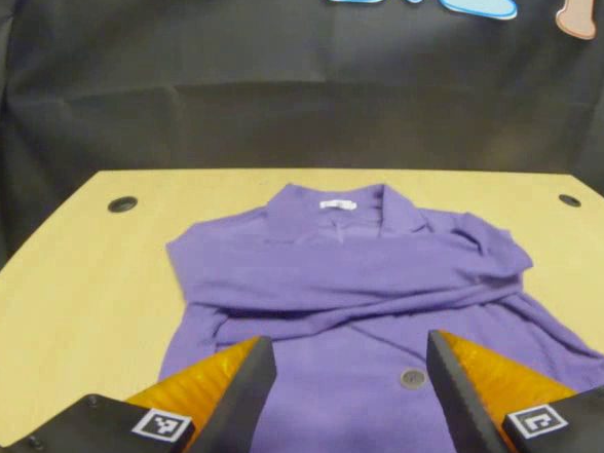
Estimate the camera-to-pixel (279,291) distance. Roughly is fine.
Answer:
31cm.
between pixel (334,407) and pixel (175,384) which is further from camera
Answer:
Pixel (334,407).
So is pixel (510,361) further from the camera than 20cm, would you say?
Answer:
No.
